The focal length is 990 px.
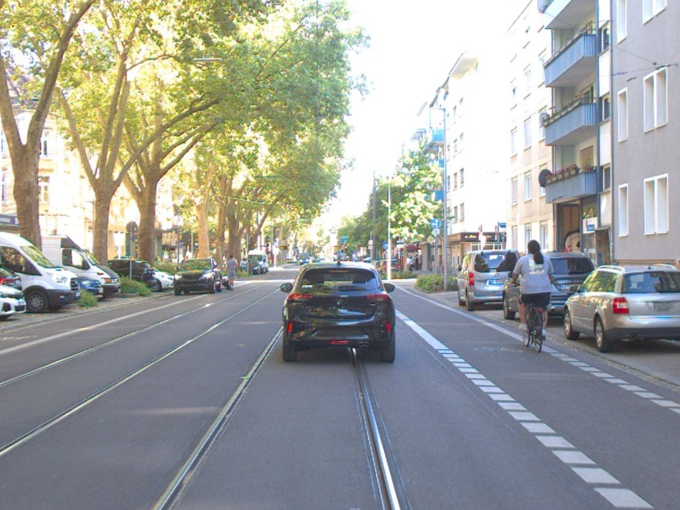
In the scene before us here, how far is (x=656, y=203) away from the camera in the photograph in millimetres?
32942

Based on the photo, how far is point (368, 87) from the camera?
2278 inches

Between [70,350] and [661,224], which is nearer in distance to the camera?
[70,350]

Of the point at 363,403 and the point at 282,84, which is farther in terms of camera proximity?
the point at 282,84

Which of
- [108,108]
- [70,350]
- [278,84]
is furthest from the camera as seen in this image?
[108,108]

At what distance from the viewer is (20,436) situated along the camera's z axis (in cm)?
867

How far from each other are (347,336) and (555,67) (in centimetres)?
3463

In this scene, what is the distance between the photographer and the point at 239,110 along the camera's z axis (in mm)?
46294

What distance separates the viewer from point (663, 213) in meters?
32.7

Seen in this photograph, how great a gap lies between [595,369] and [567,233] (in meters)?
33.8

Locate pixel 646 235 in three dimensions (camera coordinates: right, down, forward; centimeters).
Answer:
(1052, -66, 3388)

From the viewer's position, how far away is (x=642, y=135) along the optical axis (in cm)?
3432

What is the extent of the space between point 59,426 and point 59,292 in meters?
22.4

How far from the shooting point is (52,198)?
255 feet

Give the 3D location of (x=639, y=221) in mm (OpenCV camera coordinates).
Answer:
(10501, -1118, 34595)

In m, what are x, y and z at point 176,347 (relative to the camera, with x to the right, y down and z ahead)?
(-2.87, 1.55, 17.45)

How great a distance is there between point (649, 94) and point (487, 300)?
29.5 ft

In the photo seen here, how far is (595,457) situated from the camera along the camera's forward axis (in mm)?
7982

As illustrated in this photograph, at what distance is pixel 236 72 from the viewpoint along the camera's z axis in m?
43.8

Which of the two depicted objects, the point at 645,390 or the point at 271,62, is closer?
the point at 645,390

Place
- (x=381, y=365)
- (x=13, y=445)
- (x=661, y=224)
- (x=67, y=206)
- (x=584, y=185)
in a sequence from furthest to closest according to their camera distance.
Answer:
1. (x=67, y=206)
2. (x=584, y=185)
3. (x=661, y=224)
4. (x=381, y=365)
5. (x=13, y=445)

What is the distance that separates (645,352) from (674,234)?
15309 mm

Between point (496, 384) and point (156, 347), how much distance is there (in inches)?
276
